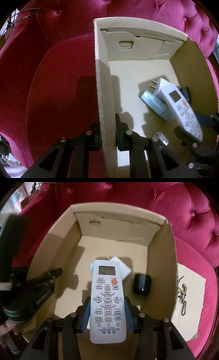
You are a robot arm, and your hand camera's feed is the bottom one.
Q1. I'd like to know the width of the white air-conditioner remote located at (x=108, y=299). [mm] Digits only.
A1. 44

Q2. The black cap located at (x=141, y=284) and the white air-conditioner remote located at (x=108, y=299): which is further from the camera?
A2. black cap

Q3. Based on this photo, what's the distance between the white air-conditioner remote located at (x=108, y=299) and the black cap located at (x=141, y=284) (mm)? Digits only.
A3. 85

